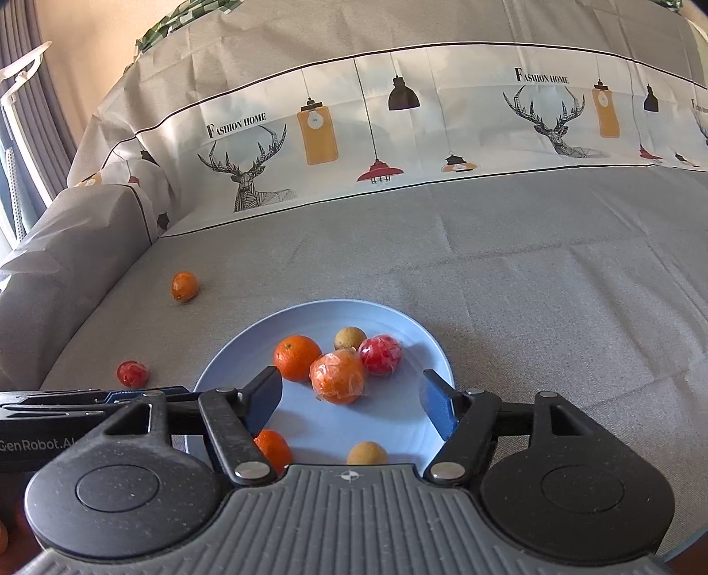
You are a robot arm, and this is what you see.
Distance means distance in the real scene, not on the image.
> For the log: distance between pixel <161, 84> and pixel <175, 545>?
Approximately 77.1 cm.
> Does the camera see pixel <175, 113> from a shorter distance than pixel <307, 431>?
No.
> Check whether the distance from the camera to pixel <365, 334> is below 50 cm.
Yes.
